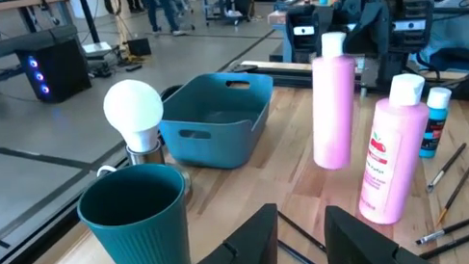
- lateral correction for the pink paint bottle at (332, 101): right
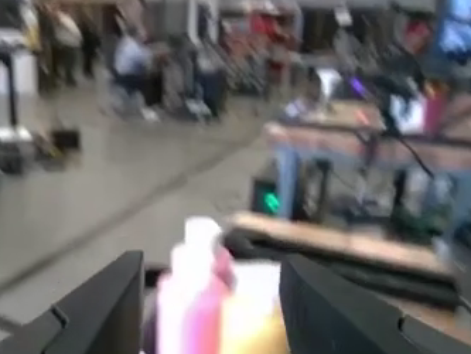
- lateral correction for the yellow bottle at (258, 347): right
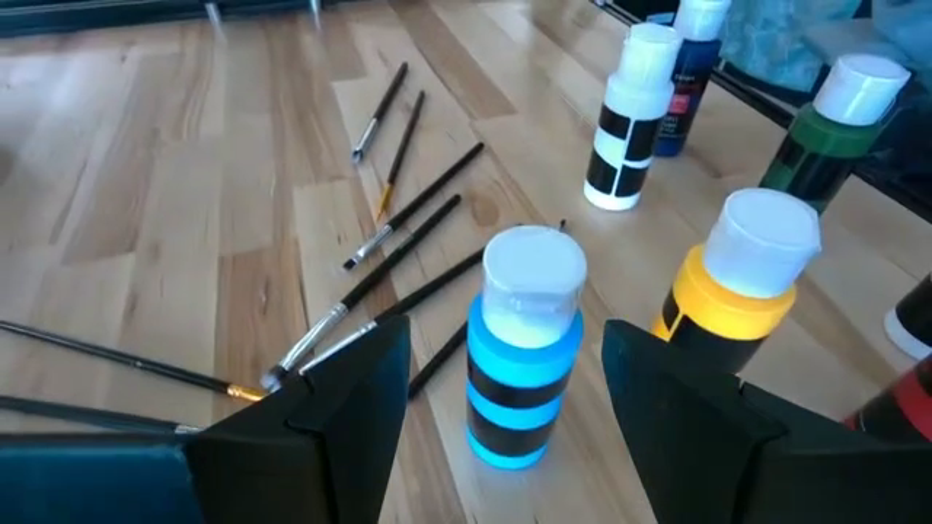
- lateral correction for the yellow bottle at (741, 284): right
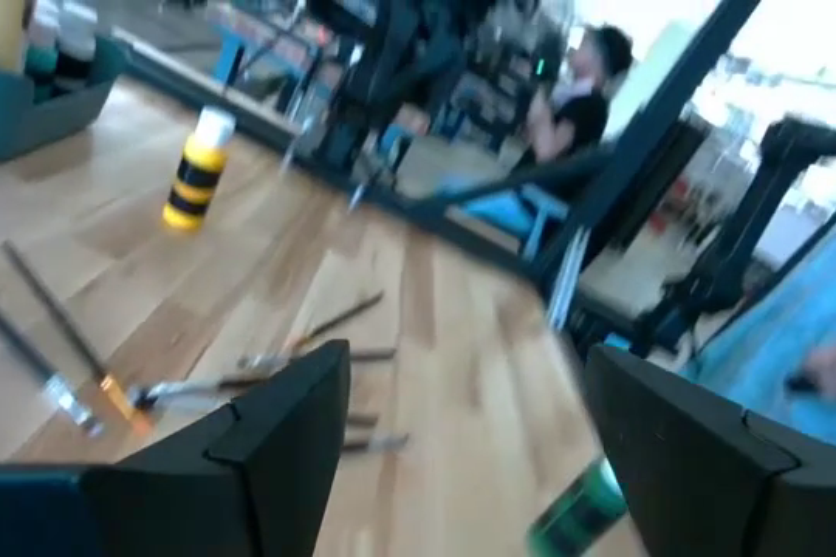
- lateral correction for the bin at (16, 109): left
